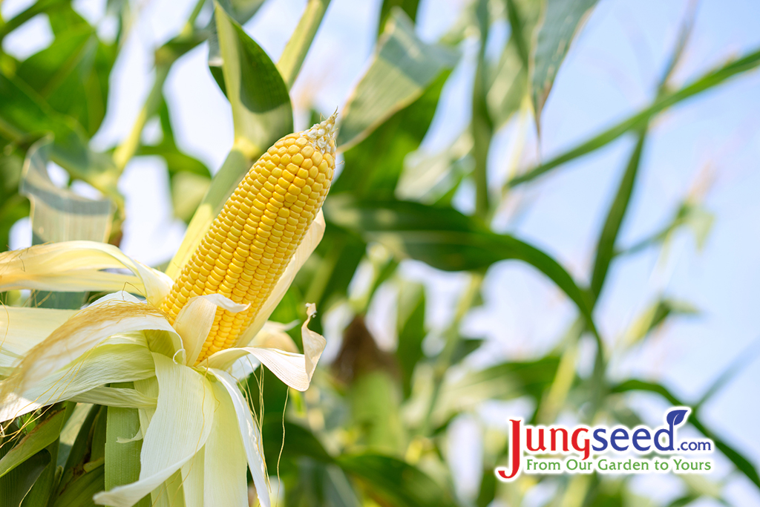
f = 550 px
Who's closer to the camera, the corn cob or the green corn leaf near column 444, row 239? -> The corn cob.
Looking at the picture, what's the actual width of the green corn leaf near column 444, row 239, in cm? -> 6.4 cm.
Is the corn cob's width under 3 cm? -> No.
